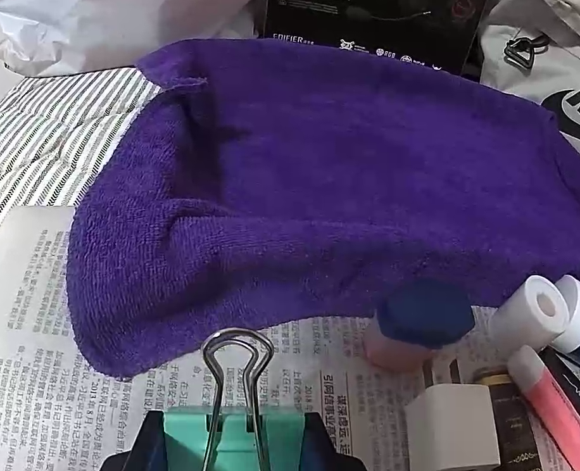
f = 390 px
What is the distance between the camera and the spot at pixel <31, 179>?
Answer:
about 18.7cm
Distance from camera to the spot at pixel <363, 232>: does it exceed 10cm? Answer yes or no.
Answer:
yes
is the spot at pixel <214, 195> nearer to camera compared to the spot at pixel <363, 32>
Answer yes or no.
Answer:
yes
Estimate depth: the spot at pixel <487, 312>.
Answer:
about 17.0cm
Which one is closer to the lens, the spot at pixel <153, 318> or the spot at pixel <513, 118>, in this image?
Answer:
the spot at pixel <153, 318>
